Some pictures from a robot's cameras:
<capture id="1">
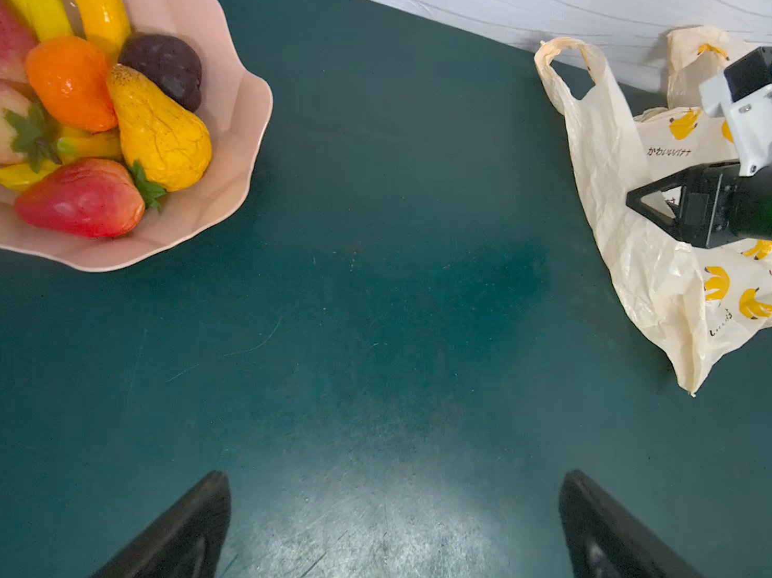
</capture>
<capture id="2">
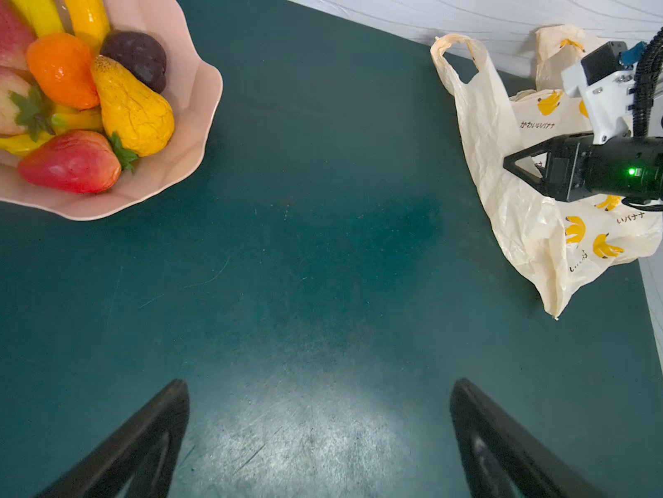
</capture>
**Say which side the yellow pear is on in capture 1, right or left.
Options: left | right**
left

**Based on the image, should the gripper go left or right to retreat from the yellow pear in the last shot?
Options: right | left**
right

